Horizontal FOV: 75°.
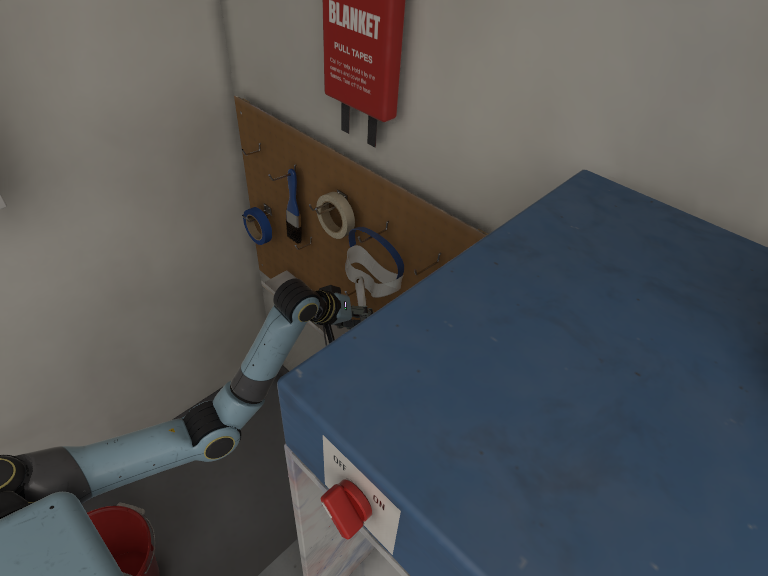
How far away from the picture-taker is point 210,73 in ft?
4.30

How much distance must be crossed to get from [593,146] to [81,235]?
47.69 inches

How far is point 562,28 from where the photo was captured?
0.70m

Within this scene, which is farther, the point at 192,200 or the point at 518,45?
the point at 192,200

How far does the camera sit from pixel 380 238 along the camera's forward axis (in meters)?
1.10

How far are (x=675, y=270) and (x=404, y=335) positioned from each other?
30.9cm

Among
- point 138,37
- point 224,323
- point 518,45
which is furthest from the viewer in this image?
point 224,323

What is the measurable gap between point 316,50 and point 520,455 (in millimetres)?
979

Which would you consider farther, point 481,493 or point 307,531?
point 307,531

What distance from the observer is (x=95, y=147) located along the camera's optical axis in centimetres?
119.7

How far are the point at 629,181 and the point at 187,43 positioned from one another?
107.1 centimetres

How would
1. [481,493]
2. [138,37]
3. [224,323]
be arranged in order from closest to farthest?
[481,493], [138,37], [224,323]

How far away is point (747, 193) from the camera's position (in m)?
0.64

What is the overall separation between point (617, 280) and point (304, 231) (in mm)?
1029

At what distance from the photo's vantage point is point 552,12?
699 mm

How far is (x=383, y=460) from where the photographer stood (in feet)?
1.16

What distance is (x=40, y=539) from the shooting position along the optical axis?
691 mm

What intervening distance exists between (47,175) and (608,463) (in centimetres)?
128.3

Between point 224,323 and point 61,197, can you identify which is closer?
point 61,197

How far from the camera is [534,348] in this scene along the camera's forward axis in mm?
438

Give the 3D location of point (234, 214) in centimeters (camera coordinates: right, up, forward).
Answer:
(-48.0, 23.6, 161.0)

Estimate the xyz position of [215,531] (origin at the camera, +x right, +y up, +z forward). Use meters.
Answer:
(-0.573, -0.829, 1.707)

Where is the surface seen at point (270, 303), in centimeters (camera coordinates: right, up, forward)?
(-43.0, -5.9, 190.0)
